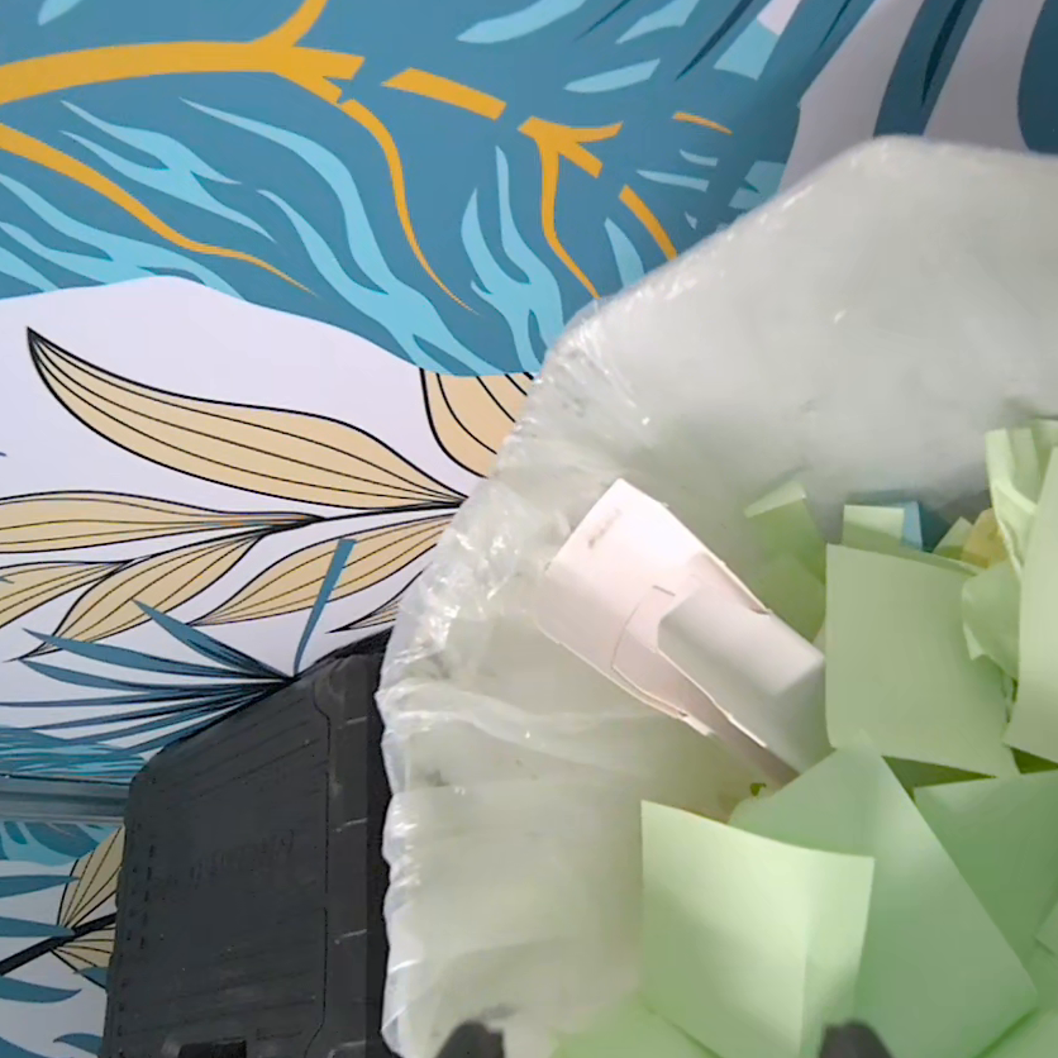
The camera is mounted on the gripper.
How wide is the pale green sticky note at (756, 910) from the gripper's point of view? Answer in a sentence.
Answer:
A gripper closing on the pale green sticky note at (756, 910) needs an opening of about 2.1 inches.
